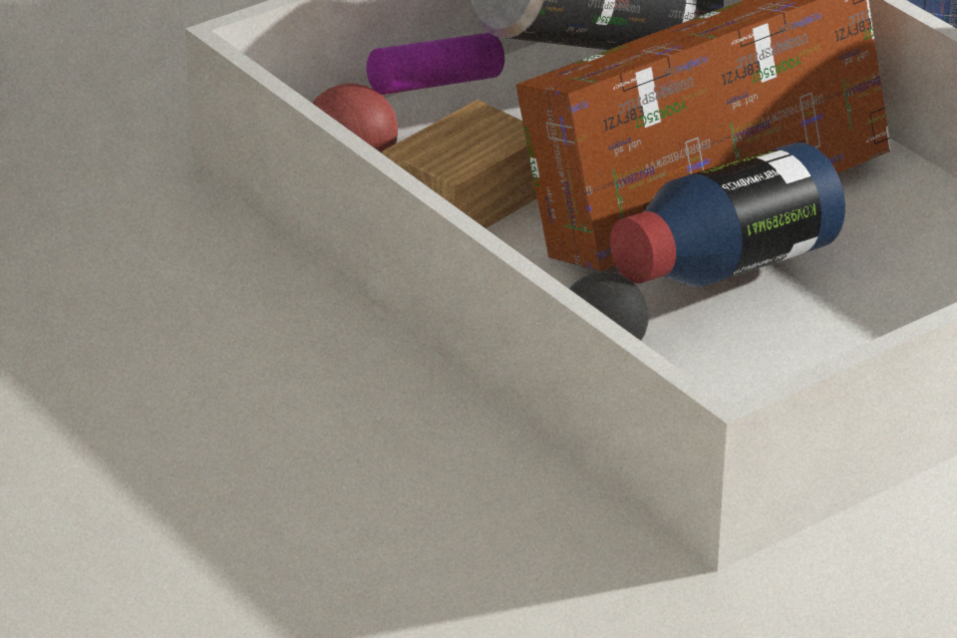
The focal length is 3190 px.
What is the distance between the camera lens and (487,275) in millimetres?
1378

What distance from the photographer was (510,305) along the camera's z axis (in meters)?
1.371

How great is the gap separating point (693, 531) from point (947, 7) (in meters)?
0.401

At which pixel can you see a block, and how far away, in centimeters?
[472, 161], 150.2 centimeters

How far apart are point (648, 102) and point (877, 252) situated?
0.135 m

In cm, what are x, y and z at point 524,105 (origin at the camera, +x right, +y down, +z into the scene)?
(2.1, -9.8, 146.9)

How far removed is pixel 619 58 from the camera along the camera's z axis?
1.479 meters

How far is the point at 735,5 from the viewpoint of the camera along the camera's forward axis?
1532 millimetres

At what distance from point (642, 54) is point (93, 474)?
1.075 feet

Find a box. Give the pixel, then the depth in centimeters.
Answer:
[697, 111], 148.2 centimeters

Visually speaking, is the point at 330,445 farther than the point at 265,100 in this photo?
No

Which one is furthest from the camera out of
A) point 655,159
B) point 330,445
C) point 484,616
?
point 655,159

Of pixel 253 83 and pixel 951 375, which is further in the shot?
pixel 253 83

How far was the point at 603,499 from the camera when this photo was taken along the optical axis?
134.8 centimetres

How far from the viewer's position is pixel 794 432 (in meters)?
1.296

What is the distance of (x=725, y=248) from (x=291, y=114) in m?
0.213

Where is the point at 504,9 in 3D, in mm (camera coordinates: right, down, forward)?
(13, -149, 1534)

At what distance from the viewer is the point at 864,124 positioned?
1.542m

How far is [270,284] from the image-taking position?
148.3 centimetres
